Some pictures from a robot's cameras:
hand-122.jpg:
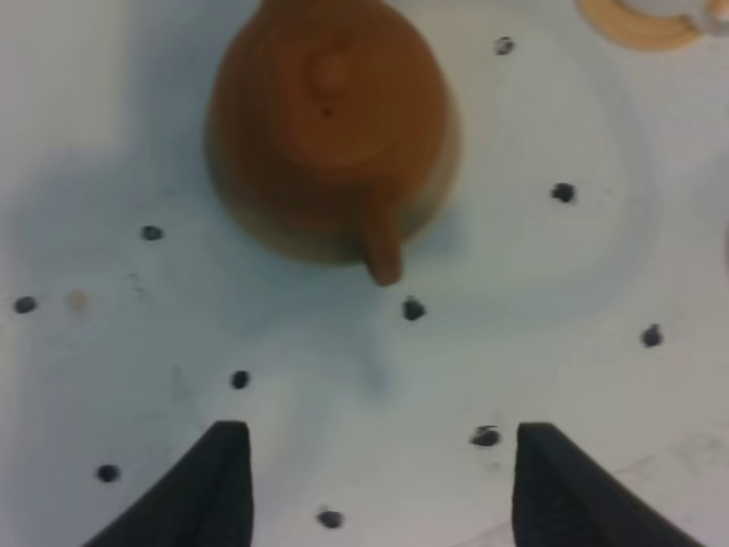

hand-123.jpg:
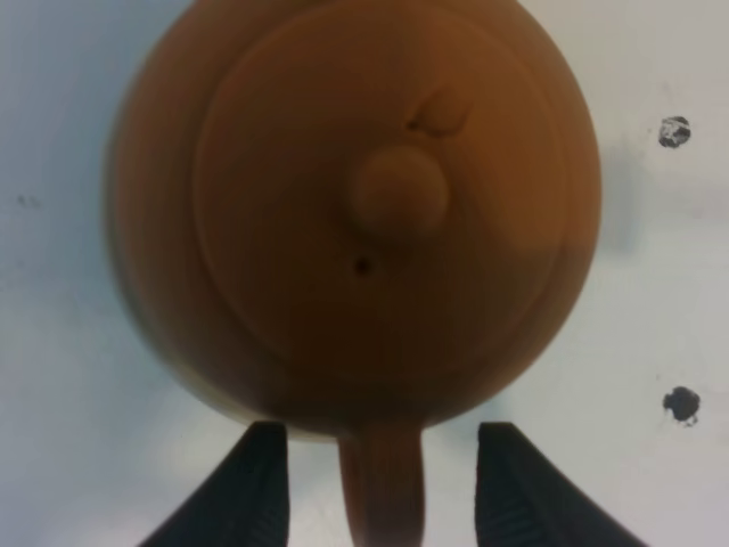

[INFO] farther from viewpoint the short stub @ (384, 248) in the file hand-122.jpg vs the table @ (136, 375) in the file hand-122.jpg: The table
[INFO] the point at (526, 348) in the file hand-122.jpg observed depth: 29.1cm
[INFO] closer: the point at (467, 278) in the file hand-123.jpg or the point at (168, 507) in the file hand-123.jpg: The point at (467, 278) in the file hand-123.jpg
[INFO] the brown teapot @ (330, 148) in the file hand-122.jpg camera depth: 23.3cm
